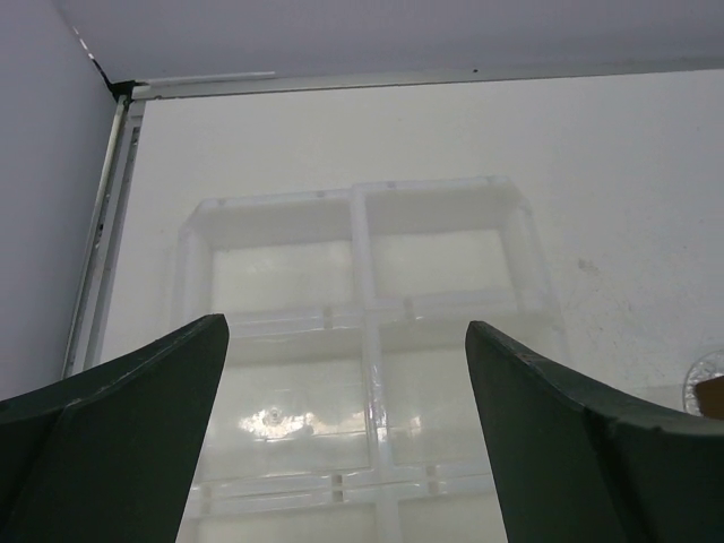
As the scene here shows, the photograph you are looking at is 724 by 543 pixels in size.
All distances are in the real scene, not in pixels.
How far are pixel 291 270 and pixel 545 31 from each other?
0.428 metres

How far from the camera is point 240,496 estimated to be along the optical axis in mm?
301

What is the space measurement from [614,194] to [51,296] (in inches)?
23.78

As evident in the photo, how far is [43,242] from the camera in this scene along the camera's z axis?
44.1 cm

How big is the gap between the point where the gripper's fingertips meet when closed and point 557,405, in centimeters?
8.1

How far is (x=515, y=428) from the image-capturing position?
0.102 metres

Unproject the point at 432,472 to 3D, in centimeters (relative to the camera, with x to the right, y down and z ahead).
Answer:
(4.9, 13.2, 29.8)

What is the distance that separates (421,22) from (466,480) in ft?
1.601

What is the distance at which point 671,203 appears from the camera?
47.5 centimetres

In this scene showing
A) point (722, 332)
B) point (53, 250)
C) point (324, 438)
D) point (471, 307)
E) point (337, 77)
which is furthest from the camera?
point (337, 77)

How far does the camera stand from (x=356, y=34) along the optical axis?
0.529m

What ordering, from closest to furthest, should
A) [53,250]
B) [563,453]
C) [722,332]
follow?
[563,453], [722,332], [53,250]

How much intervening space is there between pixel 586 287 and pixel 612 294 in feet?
0.083

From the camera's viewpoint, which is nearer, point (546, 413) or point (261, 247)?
point (546, 413)

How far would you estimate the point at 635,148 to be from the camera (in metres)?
0.505

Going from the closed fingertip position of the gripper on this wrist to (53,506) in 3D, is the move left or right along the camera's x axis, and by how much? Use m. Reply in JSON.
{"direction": "left", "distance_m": 0.043}

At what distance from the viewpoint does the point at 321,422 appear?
0.389m

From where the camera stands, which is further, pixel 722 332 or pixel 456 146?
pixel 456 146

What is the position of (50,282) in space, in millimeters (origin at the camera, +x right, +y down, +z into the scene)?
(-316, 6, 449)

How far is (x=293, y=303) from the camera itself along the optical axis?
1.427 ft

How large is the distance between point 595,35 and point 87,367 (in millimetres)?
690

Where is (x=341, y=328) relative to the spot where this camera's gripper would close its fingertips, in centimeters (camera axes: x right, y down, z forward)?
(-0.9, 2.3, 19.4)

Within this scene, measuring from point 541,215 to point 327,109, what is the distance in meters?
0.277

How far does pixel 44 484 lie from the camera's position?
0.066 m

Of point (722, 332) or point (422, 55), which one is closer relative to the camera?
point (722, 332)

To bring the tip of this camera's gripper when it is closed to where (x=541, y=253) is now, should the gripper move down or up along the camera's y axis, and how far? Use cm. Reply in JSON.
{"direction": "up", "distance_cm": 3.9}

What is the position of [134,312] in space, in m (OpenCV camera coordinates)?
(-0.222, 0.036, 0.435)
